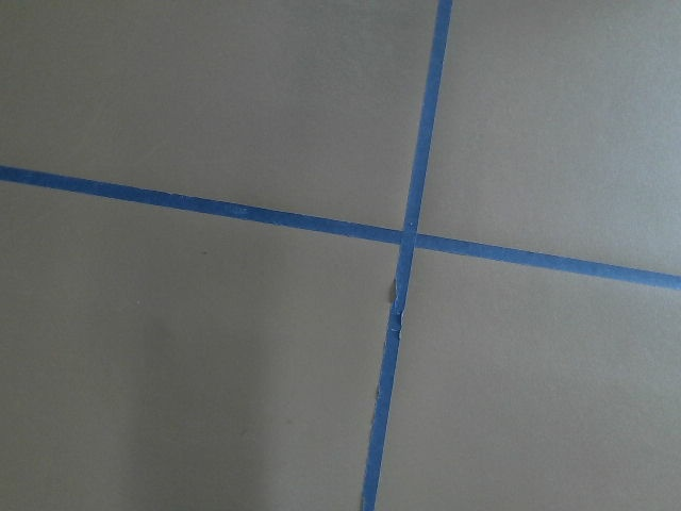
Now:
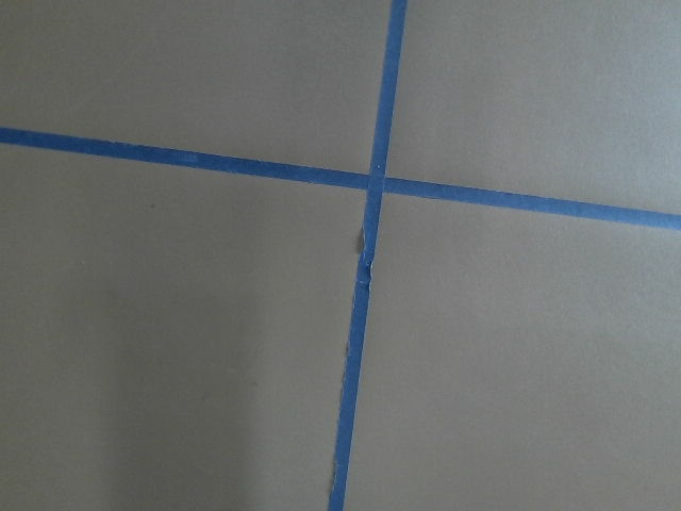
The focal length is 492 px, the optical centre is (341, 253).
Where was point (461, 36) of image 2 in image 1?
[489, 109]
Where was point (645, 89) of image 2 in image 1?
[655, 161]
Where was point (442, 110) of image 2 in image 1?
[470, 174]
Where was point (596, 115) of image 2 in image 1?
[610, 183]
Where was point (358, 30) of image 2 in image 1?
[396, 101]
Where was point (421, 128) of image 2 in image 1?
[451, 190]
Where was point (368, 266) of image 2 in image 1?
[399, 315]
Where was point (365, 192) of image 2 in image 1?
[398, 246]
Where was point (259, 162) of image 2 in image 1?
[302, 216]
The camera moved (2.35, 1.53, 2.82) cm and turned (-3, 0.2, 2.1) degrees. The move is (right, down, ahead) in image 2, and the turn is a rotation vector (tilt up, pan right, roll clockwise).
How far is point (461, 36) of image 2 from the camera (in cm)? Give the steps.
In image 1: (489, 109)
Lens distortion: small
Without the rotation = (489, 109) rotated by (3, -0.2, -2.1) degrees = (484, 75)
Shift in y = 75 - 36 = 39 px
Pixels from centre = 75 - 253 = -178 px
Depth = (focal length * move down - pixels from centre * move ahead) / shift = (492 * 1.53 - (-178) * 2.82) / 39 = (752.76 - (-501.96)) / 39 = 1254.72 / 39 = 32.2 cm
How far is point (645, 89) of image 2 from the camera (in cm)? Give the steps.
In image 1: (655, 161)
Lens distortion: small
Without the rotation = (655, 161) rotated by (3, -0.2, -2.1) degrees = (652, 123)
Shift in y = 123 - 89 = 34 px
Pixels from centre = 123 - 253 = -130 px
Depth = (focal length * move down - pixels from centre * move ahead) / shift = (492 * 1.53 - (-130) * 2.82) / 34 = (752.76 - (-366.6)) / 34 = 1119.36 / 34 = 32.9 cm
